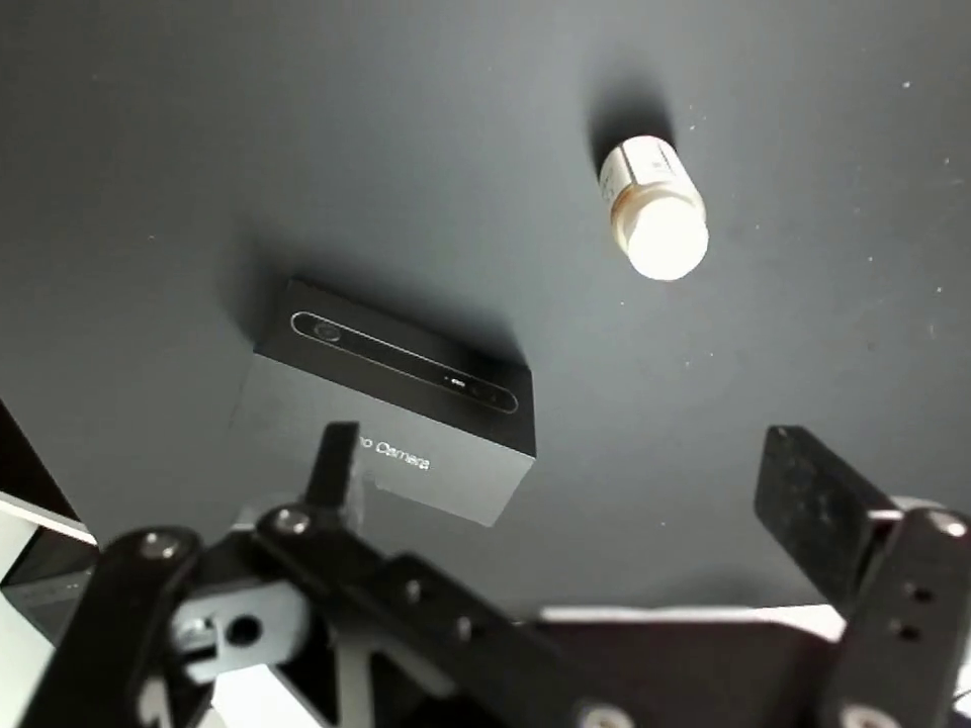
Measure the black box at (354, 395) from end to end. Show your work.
True size ~ 19.6 cm
Opposite edges: (253, 361), (534, 455)
Apparent size = sqrt((534 - 253)**2 + (455 - 361)**2) = 296 px
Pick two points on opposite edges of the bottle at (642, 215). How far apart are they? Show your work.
True size ~ 5.0 cm
Opposite edges: (613, 232), (694, 185)
Apparent size = sqrt((694 - 613)**2 + (232 - 185)**2) = 94 px
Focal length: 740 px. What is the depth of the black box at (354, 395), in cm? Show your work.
Depth = focal length * true size / apparent size = 740 * 19.6 / 296 = 49.0 cm
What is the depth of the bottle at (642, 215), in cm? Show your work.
Depth = focal length * true size / apparent size = 740 * 5.0 / 94 = 39.4 cm
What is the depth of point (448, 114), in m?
0.47
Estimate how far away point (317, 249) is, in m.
0.54
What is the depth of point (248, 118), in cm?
48.1
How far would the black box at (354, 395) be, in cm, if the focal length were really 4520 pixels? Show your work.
Depth = focal length * true size / apparent size = 4520 * 19.6 / 296 = 299.3 cm
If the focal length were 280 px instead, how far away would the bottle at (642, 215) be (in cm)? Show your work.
Depth = focal length * true size / apparent size = 280 * 5.0 / 94 = 14.9 cm
